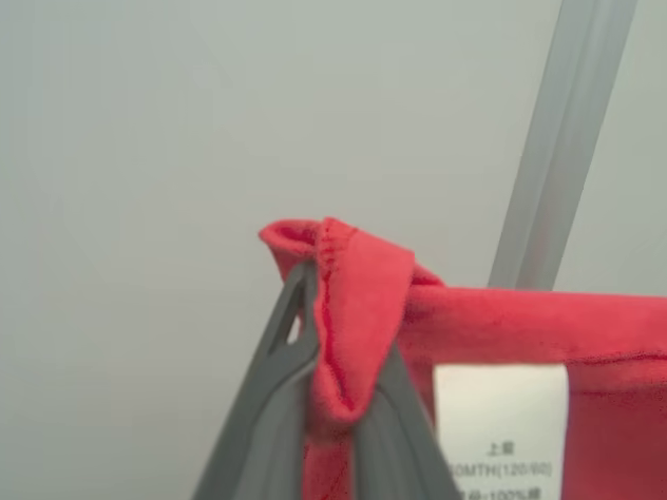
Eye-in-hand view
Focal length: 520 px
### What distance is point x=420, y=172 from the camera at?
around 357 mm

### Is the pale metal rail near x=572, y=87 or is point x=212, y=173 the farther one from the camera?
the pale metal rail near x=572, y=87

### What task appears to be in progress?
The gripper appears to be lifting or handling an item of clothing.

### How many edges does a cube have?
Twelve edges

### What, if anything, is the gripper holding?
The gripper is holding a piece of red fabric that appears to be part of a garment.

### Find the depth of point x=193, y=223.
around 318 mm

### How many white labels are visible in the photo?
One white label is visible.

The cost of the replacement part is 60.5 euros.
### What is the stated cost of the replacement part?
60.5 euros

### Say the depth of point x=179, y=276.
around 323 mm

